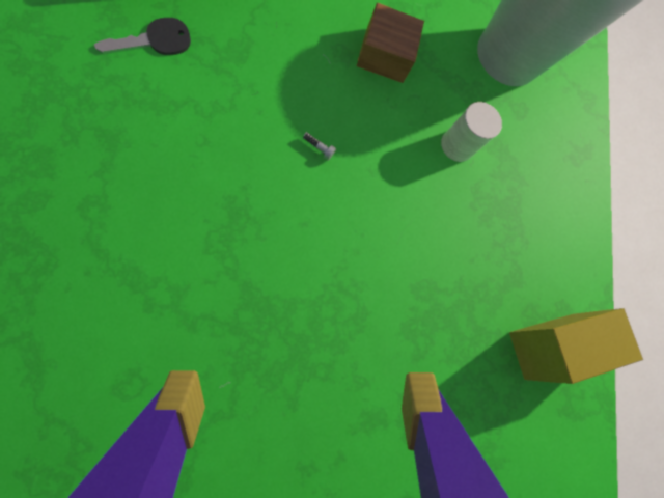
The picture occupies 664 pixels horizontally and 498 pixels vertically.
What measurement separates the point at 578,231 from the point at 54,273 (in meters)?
0.327

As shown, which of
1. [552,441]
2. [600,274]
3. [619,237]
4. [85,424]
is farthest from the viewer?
[619,237]

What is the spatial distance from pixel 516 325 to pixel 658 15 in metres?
1.795

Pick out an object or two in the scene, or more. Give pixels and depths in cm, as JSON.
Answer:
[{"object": "block", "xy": [576, 347], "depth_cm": 23.0}, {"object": "cup", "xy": [542, 34], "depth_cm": 26.1}, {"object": "key", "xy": [154, 37], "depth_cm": 26.4}, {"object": "bolt", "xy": [320, 146], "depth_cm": 26.5}, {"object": "cylinder", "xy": [471, 132], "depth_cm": 25.8}]

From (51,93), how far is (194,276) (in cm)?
13.6

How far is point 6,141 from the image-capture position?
235 millimetres

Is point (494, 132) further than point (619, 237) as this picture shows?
No

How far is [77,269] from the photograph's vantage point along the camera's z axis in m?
0.227

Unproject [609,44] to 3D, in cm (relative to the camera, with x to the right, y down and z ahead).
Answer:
(91.0, -67.2, 139.6)

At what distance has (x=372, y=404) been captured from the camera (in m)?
0.241

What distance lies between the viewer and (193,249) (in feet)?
0.793

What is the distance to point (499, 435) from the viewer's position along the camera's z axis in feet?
0.825

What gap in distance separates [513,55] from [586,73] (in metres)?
0.091

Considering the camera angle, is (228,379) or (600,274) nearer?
(228,379)

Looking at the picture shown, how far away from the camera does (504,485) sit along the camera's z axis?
0.245 meters

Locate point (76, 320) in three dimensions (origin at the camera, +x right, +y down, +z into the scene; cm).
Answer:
(-13.3, 3.7, 22.1)

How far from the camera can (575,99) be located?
32.5cm

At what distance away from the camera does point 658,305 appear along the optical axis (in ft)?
3.914
